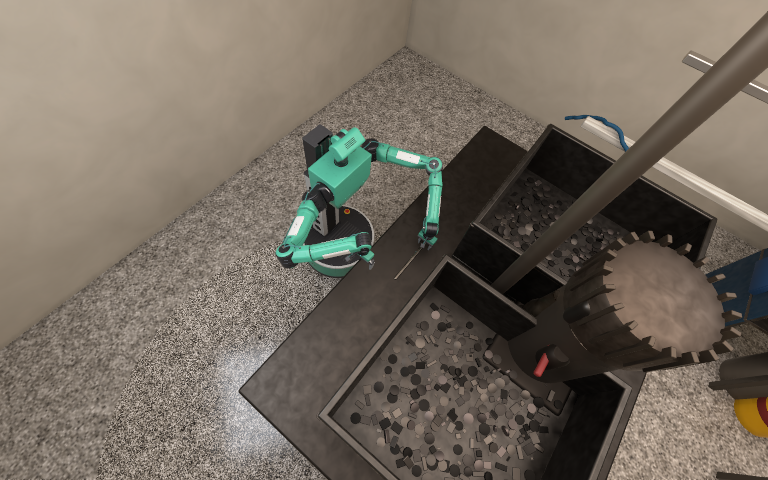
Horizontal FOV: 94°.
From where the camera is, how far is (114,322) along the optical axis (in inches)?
103.45

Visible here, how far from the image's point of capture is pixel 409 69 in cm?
424.3

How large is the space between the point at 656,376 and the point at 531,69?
302.0cm

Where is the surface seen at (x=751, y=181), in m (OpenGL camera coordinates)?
(3.226, 0.514, -3.134)

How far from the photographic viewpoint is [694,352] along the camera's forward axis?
1.105 meters

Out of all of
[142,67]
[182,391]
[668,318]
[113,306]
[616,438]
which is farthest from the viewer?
[113,306]

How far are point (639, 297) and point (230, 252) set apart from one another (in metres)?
2.770

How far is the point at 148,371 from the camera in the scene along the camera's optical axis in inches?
98.35

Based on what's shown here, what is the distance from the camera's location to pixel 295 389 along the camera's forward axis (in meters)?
1.820

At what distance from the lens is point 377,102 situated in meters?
3.937

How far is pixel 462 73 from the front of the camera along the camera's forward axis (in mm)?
4206

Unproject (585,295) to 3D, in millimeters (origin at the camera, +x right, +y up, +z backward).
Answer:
(726, -200, -1287)

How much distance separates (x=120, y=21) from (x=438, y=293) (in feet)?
7.455

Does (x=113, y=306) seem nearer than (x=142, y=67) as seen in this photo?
No

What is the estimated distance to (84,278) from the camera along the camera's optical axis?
2679mm

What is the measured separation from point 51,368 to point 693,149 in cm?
543.4

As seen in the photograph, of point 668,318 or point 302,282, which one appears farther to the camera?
point 302,282

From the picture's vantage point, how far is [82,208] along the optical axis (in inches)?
92.15

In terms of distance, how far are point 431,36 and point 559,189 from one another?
2643 millimetres

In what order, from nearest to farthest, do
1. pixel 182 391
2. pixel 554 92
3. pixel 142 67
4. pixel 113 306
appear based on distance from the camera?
pixel 142 67 < pixel 182 391 < pixel 113 306 < pixel 554 92

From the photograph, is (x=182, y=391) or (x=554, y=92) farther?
(x=554, y=92)

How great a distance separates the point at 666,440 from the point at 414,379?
85.32 inches

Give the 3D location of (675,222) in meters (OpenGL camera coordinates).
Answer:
(1.774, 0.106, -2.172)
